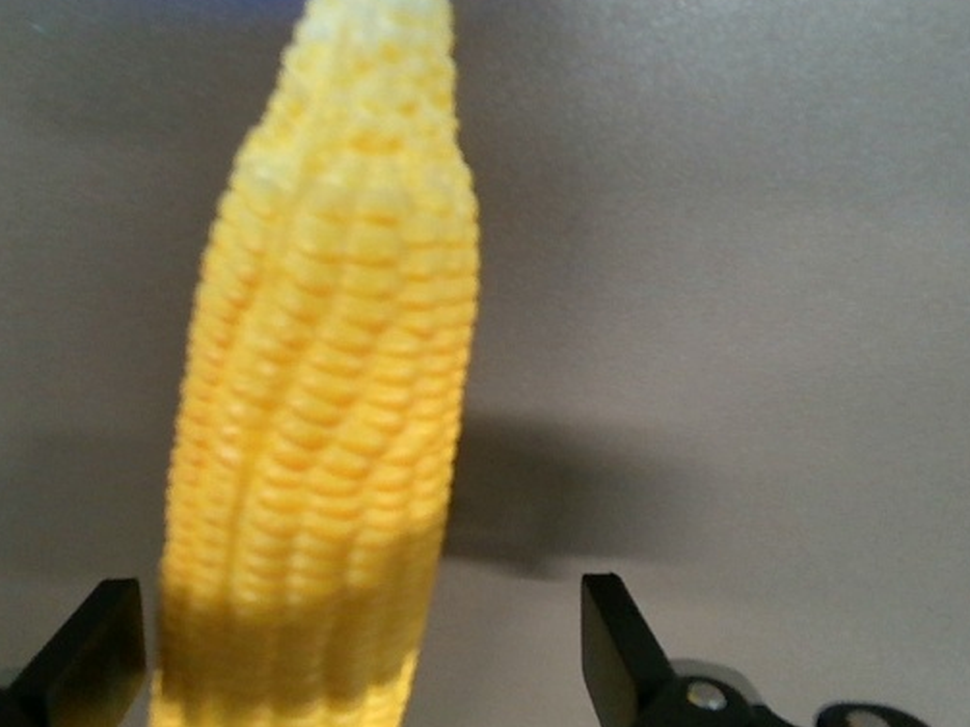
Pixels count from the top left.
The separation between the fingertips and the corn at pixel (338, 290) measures 10 centimeters.
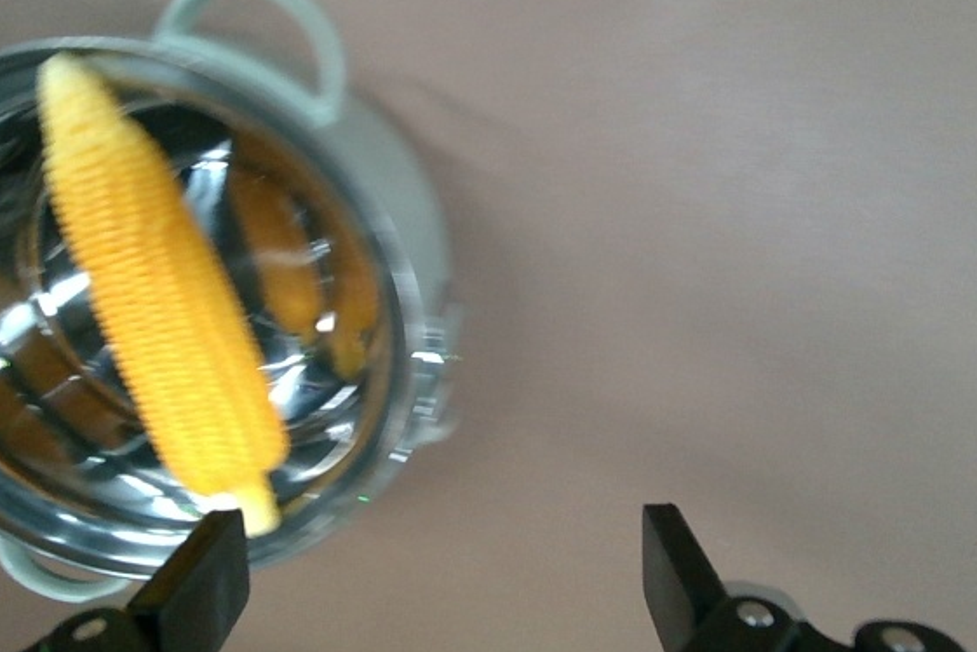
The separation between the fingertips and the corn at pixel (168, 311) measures 16 centimeters.
